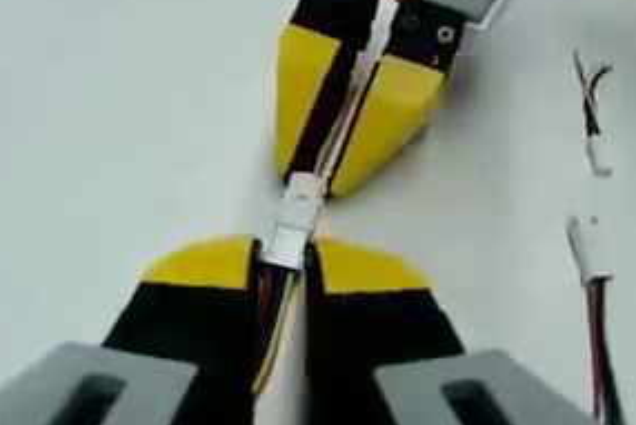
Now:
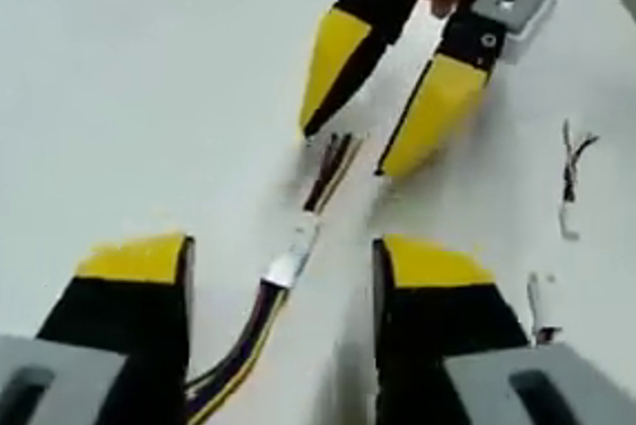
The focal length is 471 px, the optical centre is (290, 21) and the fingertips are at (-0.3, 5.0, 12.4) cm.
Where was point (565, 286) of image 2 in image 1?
[604, 226]
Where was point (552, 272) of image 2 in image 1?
[593, 213]
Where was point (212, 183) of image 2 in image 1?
[194, 159]
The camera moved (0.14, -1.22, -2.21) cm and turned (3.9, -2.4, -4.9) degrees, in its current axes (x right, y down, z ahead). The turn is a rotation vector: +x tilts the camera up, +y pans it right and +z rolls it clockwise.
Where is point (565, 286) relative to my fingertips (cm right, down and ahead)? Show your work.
In image 1: (604, 226)
Lens distortion: significant, but it mostly cancels in the depth
Corrected for the turn = (604, 226) rotated by (-3.9, 2.4, 4.9) degrees = (624, 301)
Disparity in x = 624 − 565 = 59 px
Pixels from centre = 624 − 290 = 334 px
Depth = (focal length × move right − pixels from centre × move ahead) / disparity = (471 × 0.14 − 334 × (-2.21)) / 59 = (65.94 − (-738.14)) / 59 = 804.08 / 59 = 13.6 cm
Right of the camera ≈ 10.5 cm
Down from the camera ≈ 10.1 cm
From the fingertips = (right, down, depth) − fingertips = (10.5, 10.1, 13.6) − (-0.3, 5.0, 12.4) = (10.8, 5.1, 1.2) cm
If I closed now, would that point be between the fingertips? no
